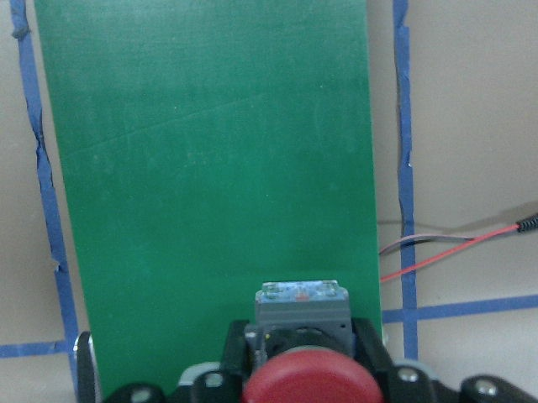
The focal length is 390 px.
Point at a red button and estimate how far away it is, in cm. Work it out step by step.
Pixel: (309, 383)
Edge pixels: (252, 374), (370, 374)
Span in the image = 370 − 252 = 118 px
True span ≈ 3.5 cm
Depth = focal length × true span / span in the image = 390 × 3.5 / 118 = 11.6 cm
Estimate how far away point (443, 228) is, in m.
0.27
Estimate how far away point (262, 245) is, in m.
0.20
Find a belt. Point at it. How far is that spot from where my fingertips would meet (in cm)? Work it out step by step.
Where the fingertips would meet: pixel (299, 343), depth ≈ 16.0 cm
Belt: pixel (210, 168), depth ≈ 18.8 cm
Forward = object depth − fingertip depth = 18.8 − 16.0 = 2.8 cm
Right of the fingertips ≈ -4.1 cm
Down from the fingertips ≈ -7.4 cm
Total distance = √(forward² + right² + down²) = √(2.8² + (-4.1)² + (-7.4)²) = 8.9 cm
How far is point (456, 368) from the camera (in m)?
0.28
